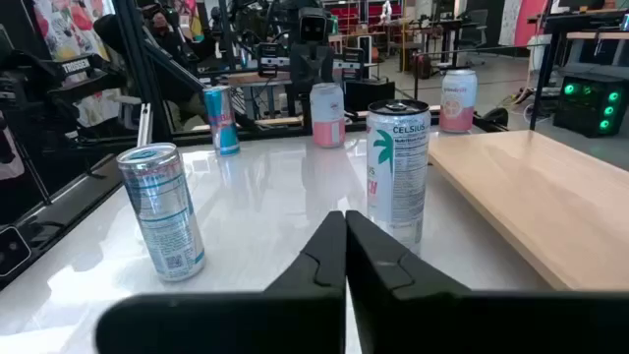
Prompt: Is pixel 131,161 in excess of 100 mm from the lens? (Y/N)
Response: Y.

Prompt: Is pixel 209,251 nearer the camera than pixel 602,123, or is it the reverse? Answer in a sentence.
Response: Pixel 209,251 sits closer.

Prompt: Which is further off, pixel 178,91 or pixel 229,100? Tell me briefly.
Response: Looks like pixel 178,91.

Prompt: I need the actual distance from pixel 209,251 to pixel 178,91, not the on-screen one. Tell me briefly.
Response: About 511 mm, straight-line.

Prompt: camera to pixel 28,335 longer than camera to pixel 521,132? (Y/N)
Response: N.

